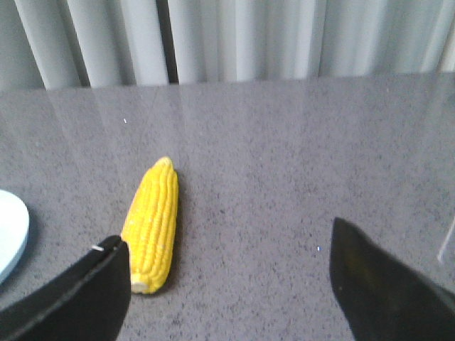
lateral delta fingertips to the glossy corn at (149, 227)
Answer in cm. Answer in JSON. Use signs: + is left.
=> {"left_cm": 7.5}
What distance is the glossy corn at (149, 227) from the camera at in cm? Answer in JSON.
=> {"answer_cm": 32.5}
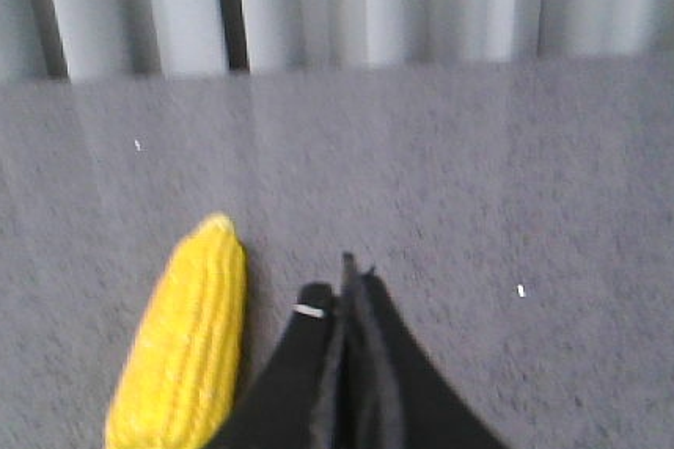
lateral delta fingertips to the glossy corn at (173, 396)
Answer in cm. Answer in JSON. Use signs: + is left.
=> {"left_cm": 7.1}
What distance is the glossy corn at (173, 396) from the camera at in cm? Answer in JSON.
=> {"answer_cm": 32.7}
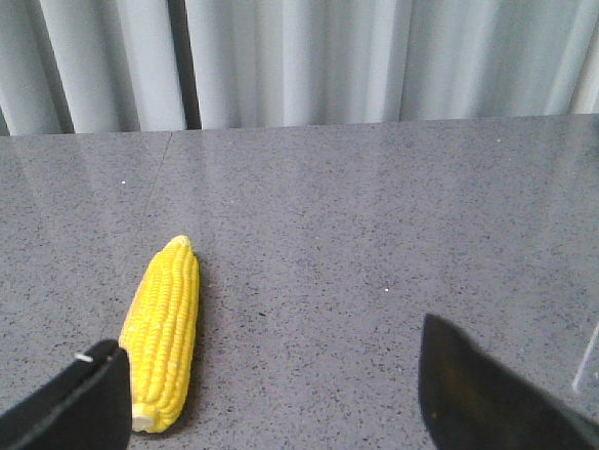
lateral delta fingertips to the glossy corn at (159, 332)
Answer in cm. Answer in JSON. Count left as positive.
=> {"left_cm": 7.5}
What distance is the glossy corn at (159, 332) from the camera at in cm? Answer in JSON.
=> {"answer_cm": 32.8}
